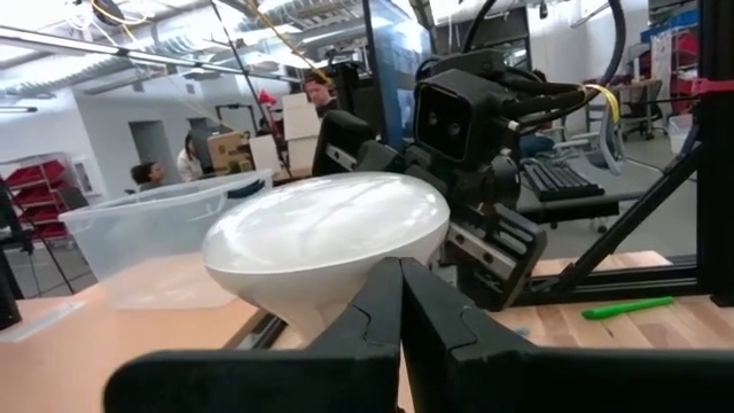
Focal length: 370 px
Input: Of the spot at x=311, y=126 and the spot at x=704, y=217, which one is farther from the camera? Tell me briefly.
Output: The spot at x=311, y=126 is deeper.
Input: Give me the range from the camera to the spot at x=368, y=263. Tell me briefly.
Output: The camera is 11.2 cm from the spot at x=368, y=263.
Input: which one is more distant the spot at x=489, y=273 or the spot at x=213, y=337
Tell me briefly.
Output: The farther one is the spot at x=213, y=337.
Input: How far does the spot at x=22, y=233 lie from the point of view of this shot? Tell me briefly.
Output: It's roughly 187.7 cm from the lens.
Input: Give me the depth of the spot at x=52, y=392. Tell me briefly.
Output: 55.5 cm or so.
